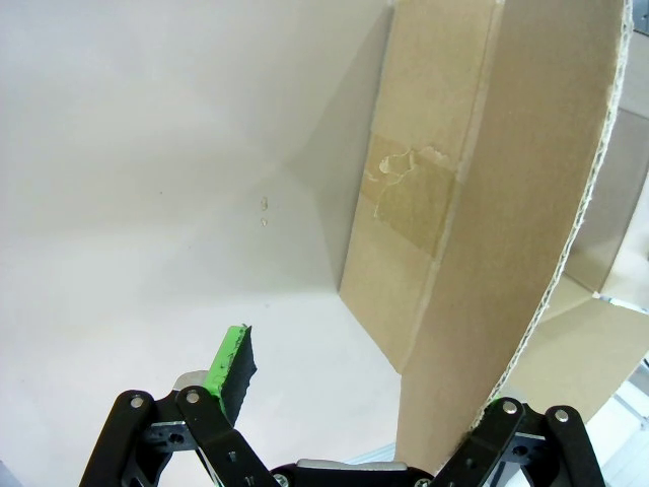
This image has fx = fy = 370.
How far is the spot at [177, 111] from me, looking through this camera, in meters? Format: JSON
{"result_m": 0.204}

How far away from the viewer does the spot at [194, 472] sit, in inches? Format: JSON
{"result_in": 15.0}

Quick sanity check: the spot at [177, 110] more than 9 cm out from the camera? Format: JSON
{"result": true}

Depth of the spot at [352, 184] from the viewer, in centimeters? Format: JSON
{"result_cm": 28.3}

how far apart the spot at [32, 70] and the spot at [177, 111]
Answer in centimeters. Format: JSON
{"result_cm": 10.1}

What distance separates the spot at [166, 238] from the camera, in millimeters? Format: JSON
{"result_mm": 240}

